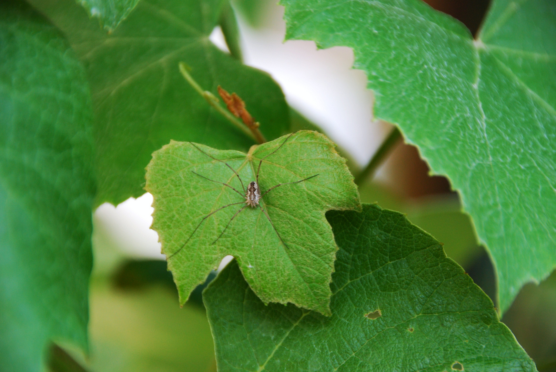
<question>The harvestman spider width, in centimetres? Roughly is fine.</question>
<answer>3 centimetres</answer>
<question>Quick one: depth of the harvestman spider?
1: 11 centimetres
2: 6 centimetres
3: 4 centimetres
4: 19 centimetres</question>
<answer>1</answer>
<question>Along whichever side is longest, how long is the green grape leaf at pixel column 260, row 230?
1: 20 centimetres
2: 7 centimetres
3: 12 centimetres
4: 4 centimetres</question>
<answer>4</answer>
<question>what is distance between the leaf stem at pixel column 215, row 102 and the green grape leaf at pixel column 260, row 230
1: 5 centimetres
2: 3 centimetres
3: 1 centimetre
4: 2 centimetres</question>
<answer>2</answer>
<question>Depth of the green grape leaf at pixel column 260, row 230 from the viewer?
1: 17 centimetres
2: 10 centimetres</question>
<answer>2</answer>
